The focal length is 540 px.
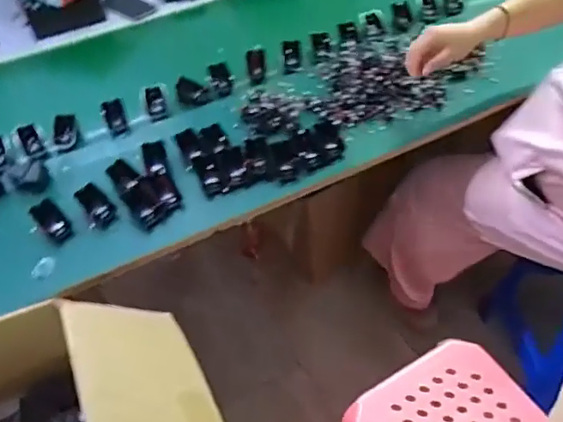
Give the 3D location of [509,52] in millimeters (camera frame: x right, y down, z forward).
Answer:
(476, -331, 1123)

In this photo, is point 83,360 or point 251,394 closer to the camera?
point 83,360

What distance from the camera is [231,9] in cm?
139.2

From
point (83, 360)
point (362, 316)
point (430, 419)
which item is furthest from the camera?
point (362, 316)

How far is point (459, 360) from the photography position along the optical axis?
970 mm

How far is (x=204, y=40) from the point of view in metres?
1.424

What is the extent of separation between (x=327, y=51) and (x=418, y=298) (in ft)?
2.305

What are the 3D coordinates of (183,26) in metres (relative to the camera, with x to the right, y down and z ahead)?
(-0.257, -0.484, 1.404)

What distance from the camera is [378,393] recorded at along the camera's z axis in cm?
94.7

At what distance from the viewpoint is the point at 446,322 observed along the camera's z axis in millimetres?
1521

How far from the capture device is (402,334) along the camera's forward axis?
1537 millimetres

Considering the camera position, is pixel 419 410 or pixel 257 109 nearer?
pixel 419 410

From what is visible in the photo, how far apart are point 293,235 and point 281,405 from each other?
17.82 inches

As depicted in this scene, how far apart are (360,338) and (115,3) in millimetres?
1110

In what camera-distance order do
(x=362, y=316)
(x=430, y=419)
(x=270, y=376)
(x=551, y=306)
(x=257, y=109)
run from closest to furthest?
(x=430, y=419)
(x=257, y=109)
(x=551, y=306)
(x=270, y=376)
(x=362, y=316)

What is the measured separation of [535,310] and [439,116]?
23.98 inches

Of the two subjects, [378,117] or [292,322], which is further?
[292,322]

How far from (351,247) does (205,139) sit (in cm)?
81.2

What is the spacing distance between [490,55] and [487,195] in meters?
0.311

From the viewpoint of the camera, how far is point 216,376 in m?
1.369

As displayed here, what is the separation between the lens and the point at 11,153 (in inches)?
39.56

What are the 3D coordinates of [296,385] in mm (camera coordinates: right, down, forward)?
(41, 472, 1452)

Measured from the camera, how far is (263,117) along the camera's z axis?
3.349ft
